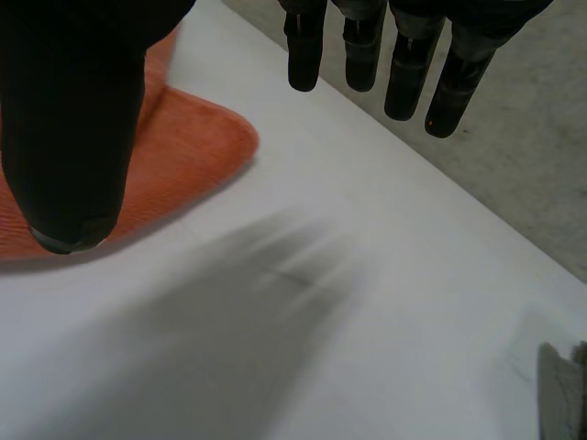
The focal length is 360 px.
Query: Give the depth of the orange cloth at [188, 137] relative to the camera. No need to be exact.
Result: Approx. 30 centimeters
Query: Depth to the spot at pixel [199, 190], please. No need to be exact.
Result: Approx. 26 centimeters
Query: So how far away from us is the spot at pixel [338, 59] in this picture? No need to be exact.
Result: Approx. 71 centimeters
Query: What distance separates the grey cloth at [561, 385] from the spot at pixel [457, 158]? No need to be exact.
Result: Approx. 43 centimeters
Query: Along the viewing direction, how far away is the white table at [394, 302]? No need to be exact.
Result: Approx. 28 centimeters
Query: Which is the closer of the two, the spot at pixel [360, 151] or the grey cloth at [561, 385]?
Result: The grey cloth at [561, 385]
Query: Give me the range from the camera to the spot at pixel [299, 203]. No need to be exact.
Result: Approx. 32 centimeters
